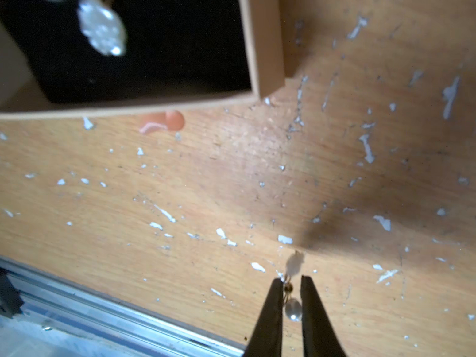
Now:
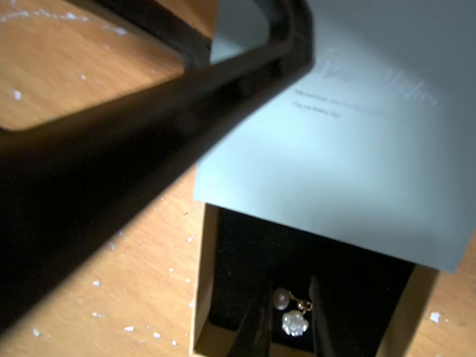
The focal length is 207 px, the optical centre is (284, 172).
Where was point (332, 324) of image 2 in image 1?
moved
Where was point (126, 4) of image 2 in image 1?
moved
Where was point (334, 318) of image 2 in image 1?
moved
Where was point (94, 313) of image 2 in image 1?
[25, 175]
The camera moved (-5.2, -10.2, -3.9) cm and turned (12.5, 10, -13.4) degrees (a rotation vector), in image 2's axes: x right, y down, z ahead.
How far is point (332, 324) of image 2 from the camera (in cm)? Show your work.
In image 1: it moved, so can't triangulate
Estimated depth ≈ 6.5 cm
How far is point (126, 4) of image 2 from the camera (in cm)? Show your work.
In image 1: it moved, so can't triangulate
Estimated depth ≈ 5.5 cm
